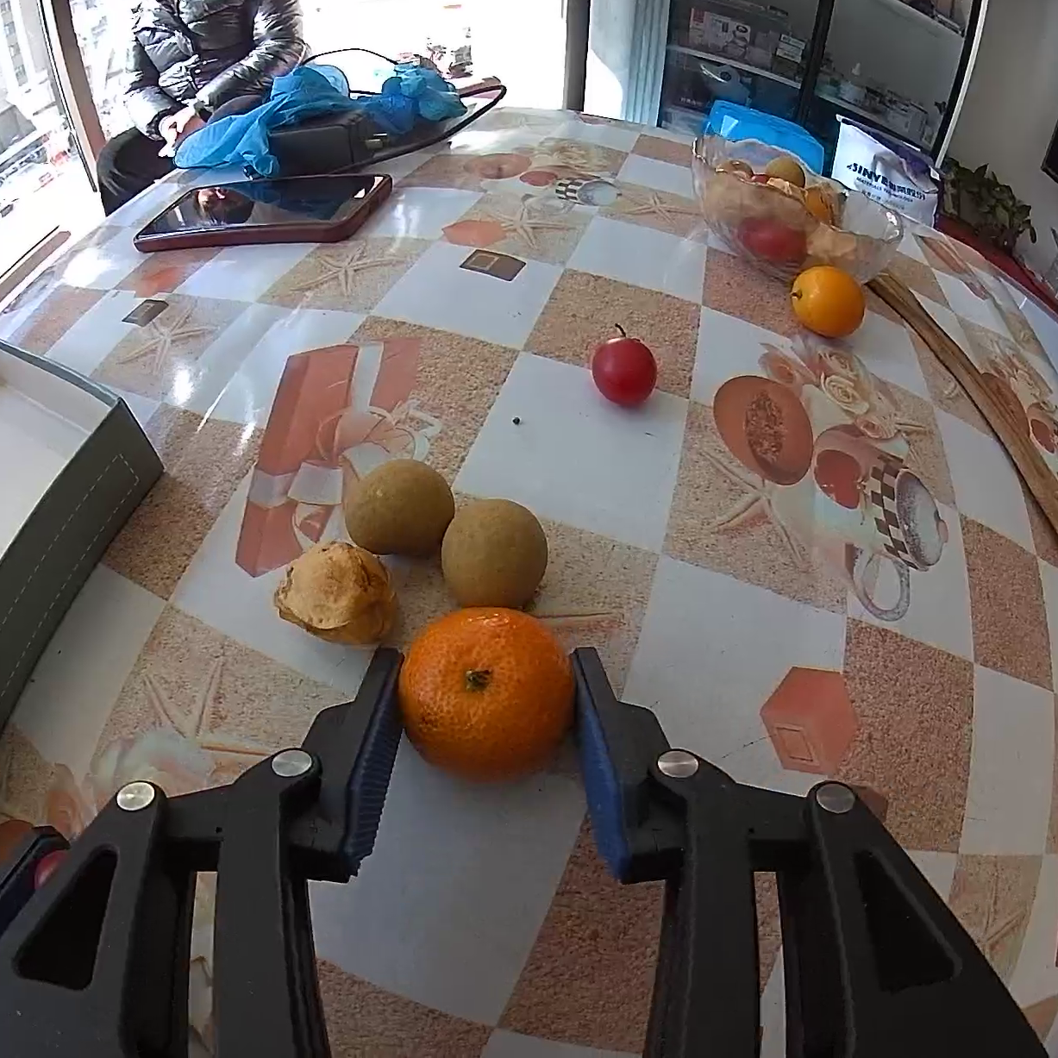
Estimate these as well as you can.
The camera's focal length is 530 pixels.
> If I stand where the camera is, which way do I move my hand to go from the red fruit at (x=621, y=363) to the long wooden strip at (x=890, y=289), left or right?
Right.
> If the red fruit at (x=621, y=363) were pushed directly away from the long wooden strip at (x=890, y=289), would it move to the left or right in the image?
Left.
